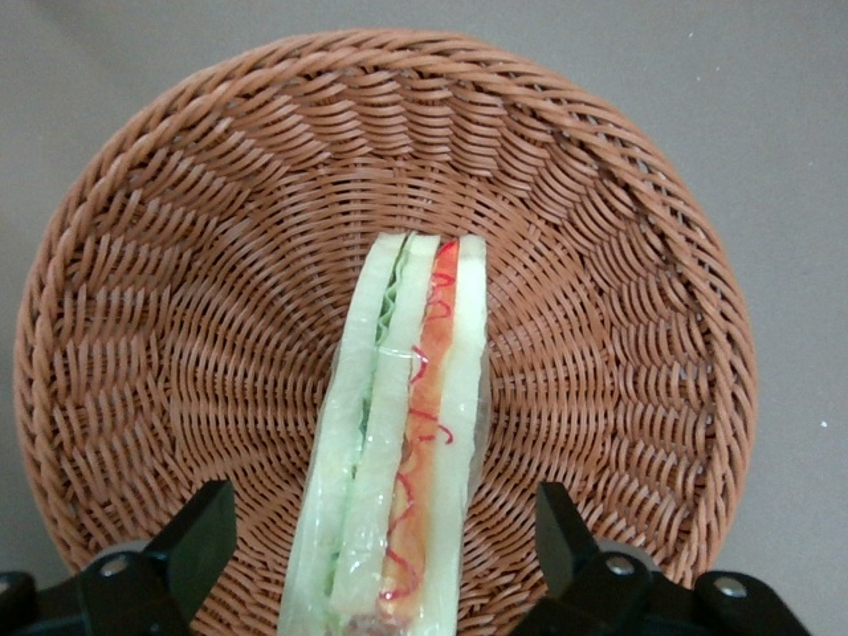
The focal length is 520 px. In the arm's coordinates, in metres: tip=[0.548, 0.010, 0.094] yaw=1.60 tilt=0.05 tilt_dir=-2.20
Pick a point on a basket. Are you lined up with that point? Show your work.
Basket: pixel (200, 306)
Going straight down, the gripper lands at: (389, 489)
Offset right in the picture ≈ -0.097 m
Offset up in the picture ≈ 0.052 m
Picture right, in the arm's axes = (cos(yaw), sin(yaw)) = (cos(1.60), sin(1.60)) = (-0.029, 1.000)
Picture up, in the arm's axes = (-sin(yaw), cos(yaw)) = (-1.000, -0.029)
Move = offset right · picture right + offset up · picture up = -0.097 · (-0.029, 1.000) + 0.052 · (-1.000, -0.029) = (-0.049, -0.099) m
Goal = tip + move = (0.548, 0.010) + (-0.049, -0.099) = (0.499, -0.089) m
Length of the move = √((-0.049)² + (-0.099)²) = 0.110 m
Lined up (within 0.02 m)? 0.110 ≥ 0.02, so no
